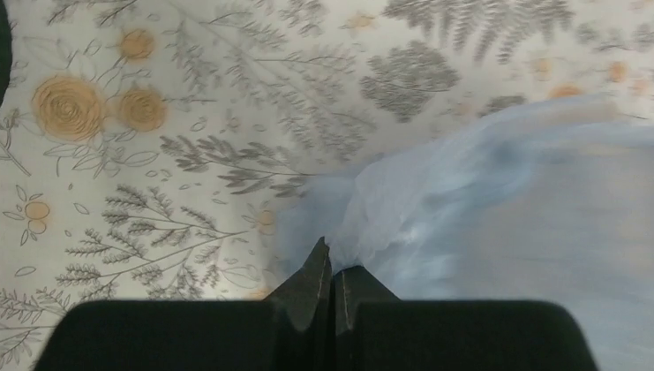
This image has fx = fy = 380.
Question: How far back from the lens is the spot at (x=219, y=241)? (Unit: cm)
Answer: 26.5 cm.

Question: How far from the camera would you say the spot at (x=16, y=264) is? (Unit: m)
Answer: Roughly 0.243 m from the viewpoint.

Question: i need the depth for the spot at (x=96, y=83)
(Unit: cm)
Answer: 24.2 cm.

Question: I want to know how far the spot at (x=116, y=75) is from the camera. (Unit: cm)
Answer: The camera is 24.3 cm from the spot at (x=116, y=75).

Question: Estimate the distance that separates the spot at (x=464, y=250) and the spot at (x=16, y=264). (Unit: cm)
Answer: They're about 31.6 cm apart.

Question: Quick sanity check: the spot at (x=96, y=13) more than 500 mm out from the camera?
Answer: no

